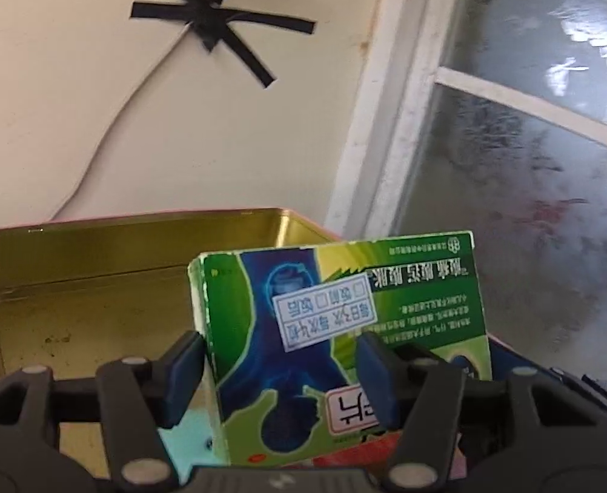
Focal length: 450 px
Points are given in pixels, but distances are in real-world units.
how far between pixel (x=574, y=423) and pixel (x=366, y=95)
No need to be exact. 58 centimeters
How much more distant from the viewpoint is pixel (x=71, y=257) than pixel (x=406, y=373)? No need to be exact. 24 centimeters
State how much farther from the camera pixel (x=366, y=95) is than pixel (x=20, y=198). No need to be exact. 21 centimeters
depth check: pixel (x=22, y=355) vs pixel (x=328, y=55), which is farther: Pixel (x=328, y=55)
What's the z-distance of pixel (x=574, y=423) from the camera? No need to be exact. 7 centimeters
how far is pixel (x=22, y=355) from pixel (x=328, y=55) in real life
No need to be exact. 49 centimeters
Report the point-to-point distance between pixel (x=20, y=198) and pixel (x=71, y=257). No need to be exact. 12 centimeters
